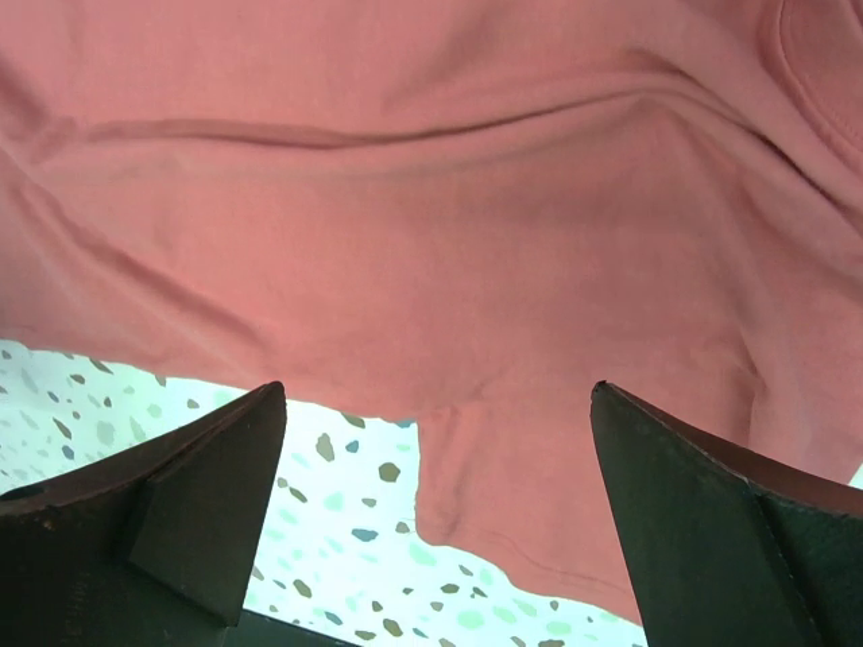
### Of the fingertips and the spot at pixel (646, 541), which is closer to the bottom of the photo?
The spot at pixel (646, 541).

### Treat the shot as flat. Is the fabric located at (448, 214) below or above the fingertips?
Above.

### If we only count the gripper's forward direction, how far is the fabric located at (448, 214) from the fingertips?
0.087 metres.

